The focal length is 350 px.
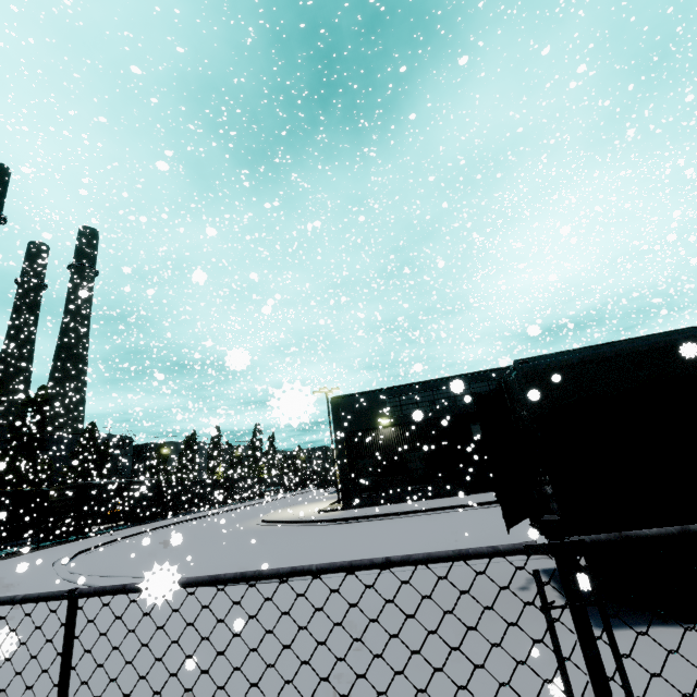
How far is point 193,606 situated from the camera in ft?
25.5

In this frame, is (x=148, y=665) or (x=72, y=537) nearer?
(x=148, y=665)

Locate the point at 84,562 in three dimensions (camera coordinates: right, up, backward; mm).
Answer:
(-14339, -11619, -18922)

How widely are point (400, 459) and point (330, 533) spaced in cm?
869

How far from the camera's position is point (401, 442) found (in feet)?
80.6

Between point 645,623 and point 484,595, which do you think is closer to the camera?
point 645,623

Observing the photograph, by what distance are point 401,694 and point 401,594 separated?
319 cm

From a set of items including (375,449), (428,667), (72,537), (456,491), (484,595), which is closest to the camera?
(428,667)

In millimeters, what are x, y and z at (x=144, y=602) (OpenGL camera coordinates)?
(-5031, -6265, -8586)

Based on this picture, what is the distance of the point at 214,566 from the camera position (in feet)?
42.5

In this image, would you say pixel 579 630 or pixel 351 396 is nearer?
pixel 579 630

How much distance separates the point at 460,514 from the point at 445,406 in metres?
8.85

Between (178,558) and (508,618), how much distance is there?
1591cm

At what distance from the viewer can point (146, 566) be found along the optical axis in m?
14.9

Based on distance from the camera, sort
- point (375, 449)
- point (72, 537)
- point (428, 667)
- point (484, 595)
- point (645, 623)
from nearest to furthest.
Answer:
point (428, 667) → point (645, 623) → point (484, 595) → point (375, 449) → point (72, 537)

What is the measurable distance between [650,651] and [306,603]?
545 centimetres

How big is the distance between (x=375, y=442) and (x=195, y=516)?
27.2m

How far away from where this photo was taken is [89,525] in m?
33.5

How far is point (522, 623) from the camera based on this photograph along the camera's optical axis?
4938 millimetres

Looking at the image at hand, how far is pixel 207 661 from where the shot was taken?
5.11 metres

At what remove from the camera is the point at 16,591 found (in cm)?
1213

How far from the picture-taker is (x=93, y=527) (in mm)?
44781

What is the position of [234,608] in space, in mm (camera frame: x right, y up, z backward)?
(-2371, -5412, -7262)
